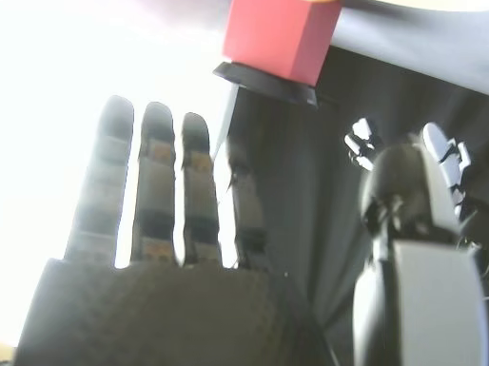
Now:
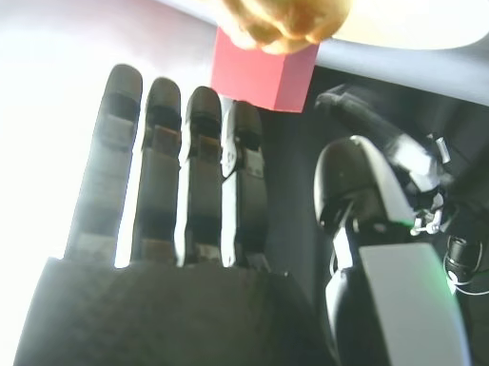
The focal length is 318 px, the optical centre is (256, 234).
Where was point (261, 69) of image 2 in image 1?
[278, 36]
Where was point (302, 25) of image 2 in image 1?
out of view
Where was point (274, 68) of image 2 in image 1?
[292, 36]
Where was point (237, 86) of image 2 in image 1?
[252, 52]
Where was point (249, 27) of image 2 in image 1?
out of view
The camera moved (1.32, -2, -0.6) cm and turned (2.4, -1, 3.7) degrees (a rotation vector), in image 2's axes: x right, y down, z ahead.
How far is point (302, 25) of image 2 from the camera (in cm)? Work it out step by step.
Same point in image 1: out of view, so can't triangulate
Depth by eye: about 15.9 cm
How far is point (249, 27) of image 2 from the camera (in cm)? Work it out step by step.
Same point in image 1: out of view, so can't triangulate
Depth by eye: about 16.7 cm
